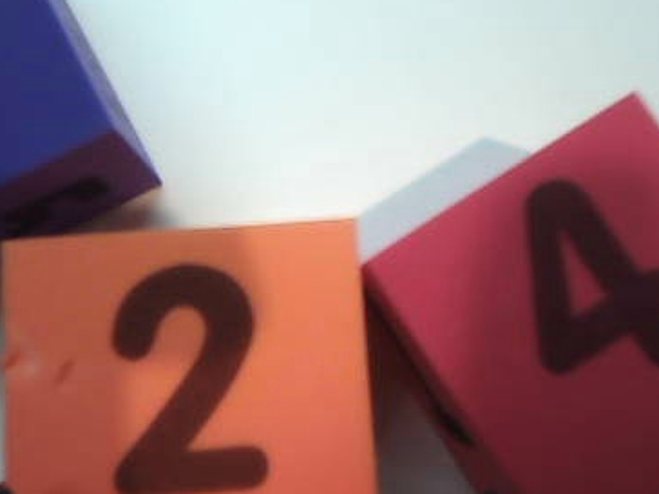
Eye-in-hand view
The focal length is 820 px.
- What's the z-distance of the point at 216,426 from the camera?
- 11.6 centimeters
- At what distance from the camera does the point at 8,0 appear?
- 12.0 centimeters
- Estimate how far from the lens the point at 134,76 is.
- 17.1 centimeters
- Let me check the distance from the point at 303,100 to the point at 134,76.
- 3.6 centimeters
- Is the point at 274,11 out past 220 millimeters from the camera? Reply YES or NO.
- NO
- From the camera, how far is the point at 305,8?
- 17.5 centimeters
